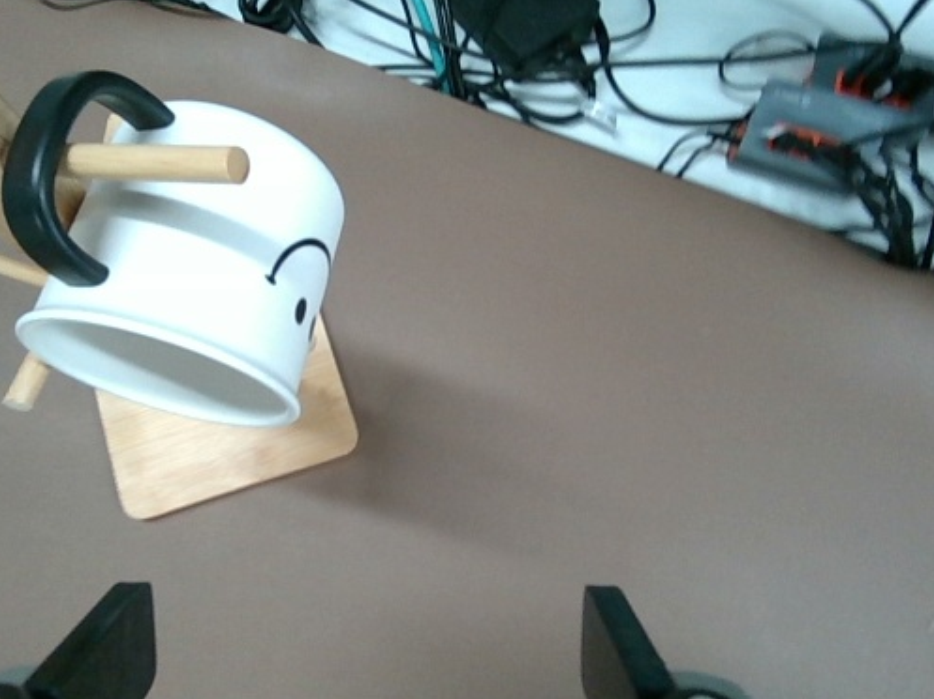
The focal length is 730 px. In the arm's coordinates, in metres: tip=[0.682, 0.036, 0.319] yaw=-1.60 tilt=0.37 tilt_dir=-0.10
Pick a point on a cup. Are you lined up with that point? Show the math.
Cup: at (190, 295)
Going straight down, the gripper lands at: (387, 585)
Gap right in the image: about -0.055 m
Gap up in the image: about 0.090 m
Image right, in the arm's axes = (cos(yaw), sin(yaw)) = (cos(-1.60), sin(-1.60)) = (-0.029, -1.000)
Image up, in the arm's axes = (-sin(yaw), cos(yaw)) = (1.000, -0.029)
Move = gap right * image right + gap up * image up = -0.055 * (-0.029, -1.000) + 0.090 * (1.000, -0.029) = (0.092, 0.052) m
Target = tip + move = (0.682, 0.036) + (0.092, 0.052) = (0.774, 0.088) m
Distance to move = sqrt(0.092^2 + 0.052^2) = 0.106 m
Lined up (within 0.02 m)? 0.106 >= 0.02, so no
